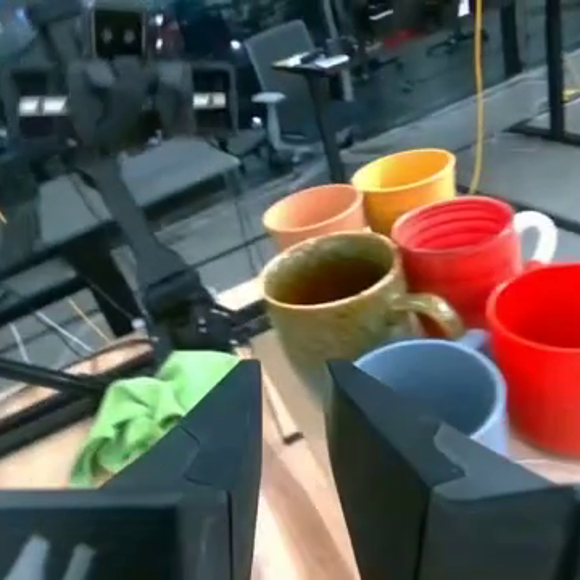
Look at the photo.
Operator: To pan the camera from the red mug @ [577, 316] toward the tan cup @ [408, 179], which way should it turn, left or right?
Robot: left
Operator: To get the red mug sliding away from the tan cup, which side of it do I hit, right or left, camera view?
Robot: left
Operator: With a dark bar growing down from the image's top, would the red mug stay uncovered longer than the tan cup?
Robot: yes
